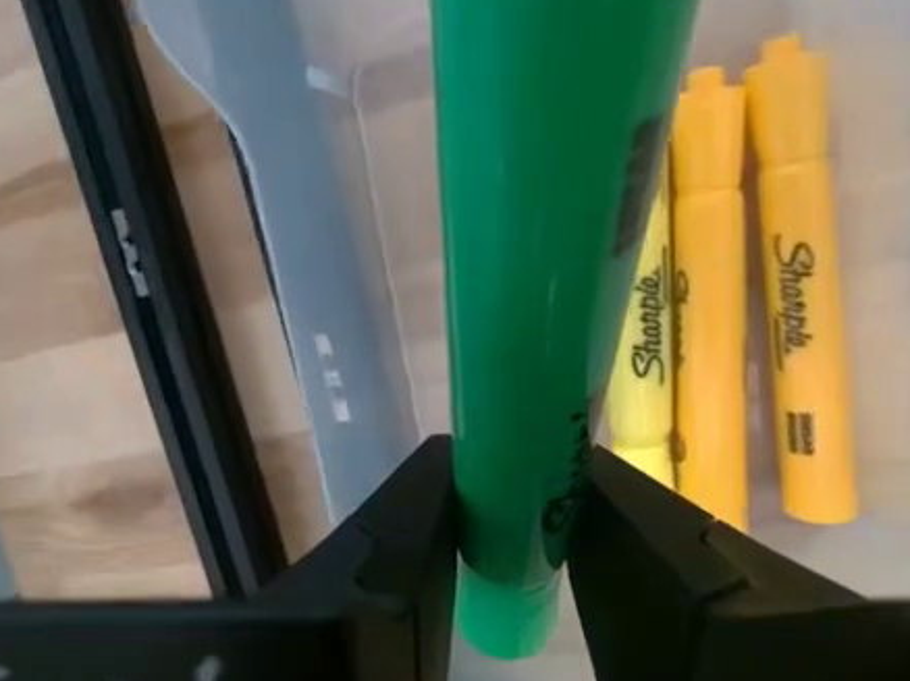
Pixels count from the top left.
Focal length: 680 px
Next target the yellow highlighter @ (786,79): what gripper-frame move gets the fingertips there? Give it in cm. No need to be exact.
Right 7 centimeters / up 6 centimeters / forward 7 centimeters.
Robot, is the thick yellow plastic marker @ (643,366) under 3 centimeters from your finger tips? (Y/N)
N.
What's the distance from the claw tips to the green marker @ (559,46)? Give it in cm. No need to be exact.
~7 centimeters.
